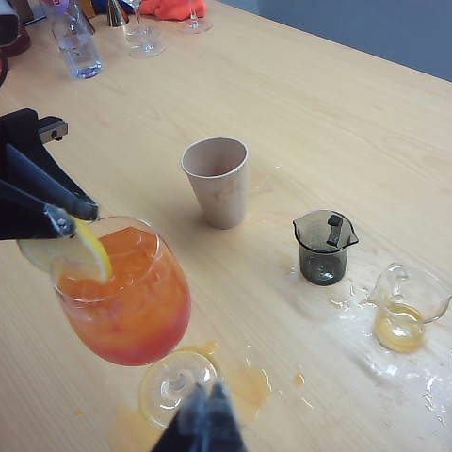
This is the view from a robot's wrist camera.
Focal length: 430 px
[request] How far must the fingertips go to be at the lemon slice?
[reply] 16.9 cm.
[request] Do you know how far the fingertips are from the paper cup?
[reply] 43.4 cm.
